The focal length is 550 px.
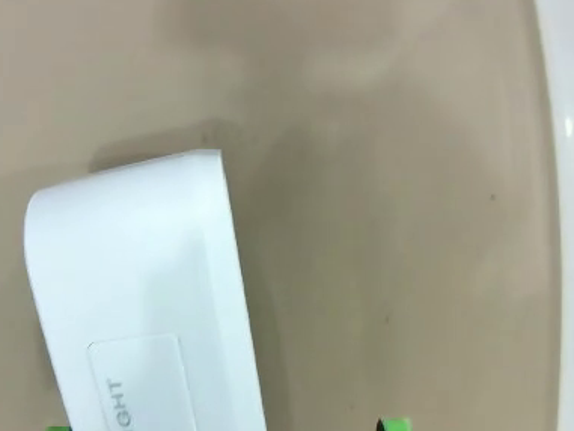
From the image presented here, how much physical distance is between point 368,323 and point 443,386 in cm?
4.5

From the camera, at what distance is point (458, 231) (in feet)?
0.653

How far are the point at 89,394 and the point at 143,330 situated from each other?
2.1 centimetres

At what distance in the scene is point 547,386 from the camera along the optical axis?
0.218m

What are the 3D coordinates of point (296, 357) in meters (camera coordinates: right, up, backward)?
(0.004, -0.052, -0.197)

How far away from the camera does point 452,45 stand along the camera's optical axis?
18.8cm

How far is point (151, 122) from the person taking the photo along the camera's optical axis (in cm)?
17.6

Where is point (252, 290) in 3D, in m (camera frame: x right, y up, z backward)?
(-0.012, -0.026, -0.190)

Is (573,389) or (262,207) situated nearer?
(262,207)

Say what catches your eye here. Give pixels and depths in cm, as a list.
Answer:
- clock (152, 421): 11.8 cm

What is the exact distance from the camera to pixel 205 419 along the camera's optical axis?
120mm

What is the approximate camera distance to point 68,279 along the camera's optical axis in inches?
4.34

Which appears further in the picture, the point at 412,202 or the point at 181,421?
the point at 412,202

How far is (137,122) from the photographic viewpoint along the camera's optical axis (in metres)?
0.175

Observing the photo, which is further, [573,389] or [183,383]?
[573,389]

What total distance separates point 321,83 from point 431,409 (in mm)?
134

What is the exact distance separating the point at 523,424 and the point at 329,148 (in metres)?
0.150

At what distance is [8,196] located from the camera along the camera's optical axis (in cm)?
17.2
